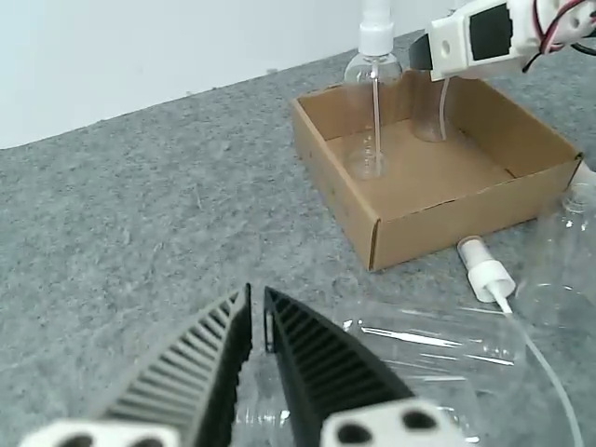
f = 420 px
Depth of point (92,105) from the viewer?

It's about 45.7 centimetres away.

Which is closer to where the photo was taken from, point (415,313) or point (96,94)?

Point (415,313) is closest.

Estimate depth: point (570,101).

Point (570,101) sits about 42.9 centimetres away.

